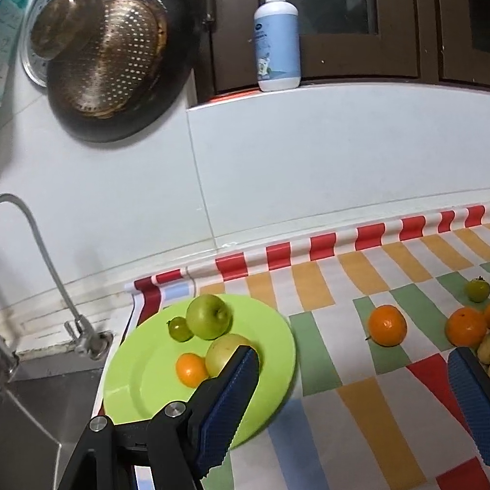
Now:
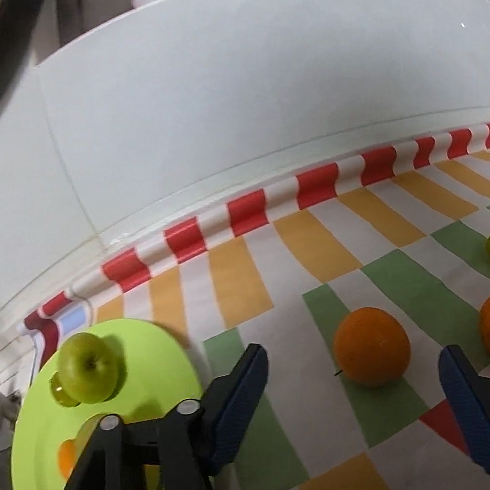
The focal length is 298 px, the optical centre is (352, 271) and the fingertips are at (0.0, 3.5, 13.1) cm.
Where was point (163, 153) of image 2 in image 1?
[274, 196]
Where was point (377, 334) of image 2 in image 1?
[388, 320]
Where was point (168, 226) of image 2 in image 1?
[269, 244]
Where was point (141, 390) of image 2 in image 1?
[244, 335]
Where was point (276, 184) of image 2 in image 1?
[344, 231]
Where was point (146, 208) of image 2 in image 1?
[254, 229]
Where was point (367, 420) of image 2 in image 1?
[377, 361]
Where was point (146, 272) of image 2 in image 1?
[245, 271]
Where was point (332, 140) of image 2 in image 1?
[384, 206]
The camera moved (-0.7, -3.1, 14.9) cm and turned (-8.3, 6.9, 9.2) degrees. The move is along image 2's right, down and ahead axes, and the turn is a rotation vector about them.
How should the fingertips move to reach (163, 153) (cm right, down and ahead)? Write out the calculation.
Same point in image 1: (274, 196)
Lens distortion: too large to triangulate
Depth by eye: about 21.1 cm
Right of the camera: about -16.9 cm
Down from the camera: about -10.6 cm
Offset = (right, down, depth) - fingertips = (-16.9, -10.6, 21.1) - (0.0, 3.5, 13.1) = (-16.9, -14.1, 8.0) cm
Is that point where the fingertips would close? no
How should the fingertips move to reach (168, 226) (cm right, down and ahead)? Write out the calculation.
Same point in image 1: (269, 244)
Lens distortion: too large to triangulate
Depth by eye: about 23.2 cm
Right of the camera: about -16.8 cm
Down from the camera: about -4.1 cm
Offset = (right, down, depth) - fingertips = (-16.8, -4.1, 23.2) - (0.0, 3.5, 13.1) = (-16.8, -7.6, 10.1) cm
Is that point where the fingertips would close? no
